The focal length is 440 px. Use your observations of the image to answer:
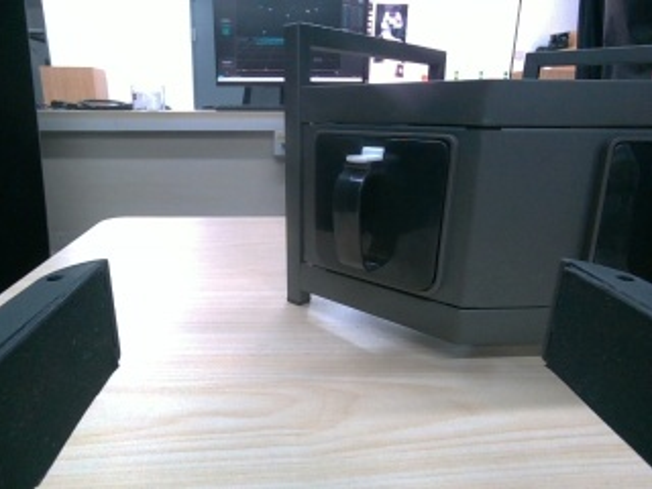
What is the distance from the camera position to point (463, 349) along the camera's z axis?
0.906 feet

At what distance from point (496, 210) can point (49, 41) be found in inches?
172.05

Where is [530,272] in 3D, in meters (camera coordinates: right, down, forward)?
(0.110, 0.015, 0.250)

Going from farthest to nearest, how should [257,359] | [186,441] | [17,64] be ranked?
[17,64], [257,359], [186,441]

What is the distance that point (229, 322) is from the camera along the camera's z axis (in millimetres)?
296

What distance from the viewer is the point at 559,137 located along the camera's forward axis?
0.764ft

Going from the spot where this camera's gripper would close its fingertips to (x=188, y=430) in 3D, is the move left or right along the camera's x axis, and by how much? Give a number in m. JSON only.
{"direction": "left", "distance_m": 0.061}

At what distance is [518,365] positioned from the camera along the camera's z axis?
0.26m

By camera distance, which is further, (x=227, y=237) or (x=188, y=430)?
(x=227, y=237)

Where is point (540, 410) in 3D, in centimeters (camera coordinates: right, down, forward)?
(10.2, 7.9, 22.0)

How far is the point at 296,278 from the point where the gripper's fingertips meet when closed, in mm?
217

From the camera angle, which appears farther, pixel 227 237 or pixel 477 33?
pixel 477 33

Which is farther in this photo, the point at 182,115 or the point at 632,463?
the point at 182,115

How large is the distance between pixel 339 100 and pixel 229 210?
138.3 cm

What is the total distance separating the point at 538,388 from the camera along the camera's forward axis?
236 millimetres

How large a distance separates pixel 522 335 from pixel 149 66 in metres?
3.85

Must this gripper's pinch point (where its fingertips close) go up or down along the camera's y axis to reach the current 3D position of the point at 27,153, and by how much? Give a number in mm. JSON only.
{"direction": "up", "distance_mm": 268}

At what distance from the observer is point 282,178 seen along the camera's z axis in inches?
63.12

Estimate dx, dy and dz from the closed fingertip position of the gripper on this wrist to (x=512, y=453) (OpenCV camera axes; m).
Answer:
(0.078, 0.079, 0.078)

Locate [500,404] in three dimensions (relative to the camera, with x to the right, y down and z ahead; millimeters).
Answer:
(84, 78, 223)

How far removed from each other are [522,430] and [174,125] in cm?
148.1

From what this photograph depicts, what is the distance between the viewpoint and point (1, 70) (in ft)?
3.67

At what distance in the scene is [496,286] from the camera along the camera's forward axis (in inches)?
9.49

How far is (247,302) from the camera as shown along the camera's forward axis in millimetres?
329

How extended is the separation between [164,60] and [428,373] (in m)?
3.79

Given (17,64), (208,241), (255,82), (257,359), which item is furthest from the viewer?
(255,82)

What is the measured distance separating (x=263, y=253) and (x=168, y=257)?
0.310 feet
